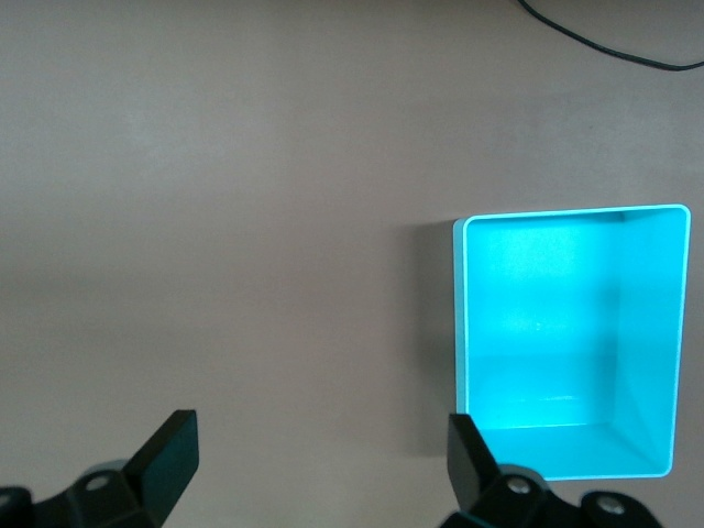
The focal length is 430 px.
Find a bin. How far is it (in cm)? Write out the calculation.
Pixel: (660, 330)
Edge pixels: (571, 211), (576, 479)
Size in the image = √((576 - 571)² + (479 - 211)²) = 268 px
Actual size ≈ 32.3 cm
Depth = focal length × actual size / size in the image = 430 × 32.3 / 268 = 51.8 cm
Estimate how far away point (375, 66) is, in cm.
51.8
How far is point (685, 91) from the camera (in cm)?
51.8
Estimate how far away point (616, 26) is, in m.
0.507
